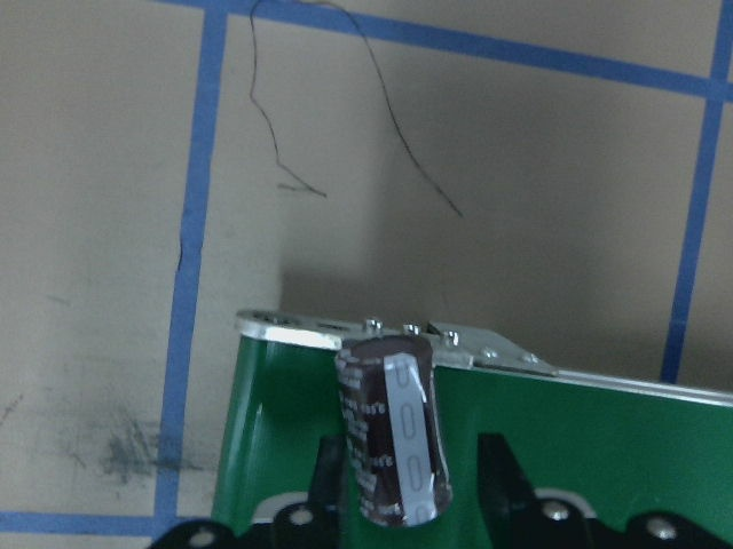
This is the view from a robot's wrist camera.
left-right and up-down from the gripper axis to the capacitor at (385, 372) (inches) = left 0 / up 1
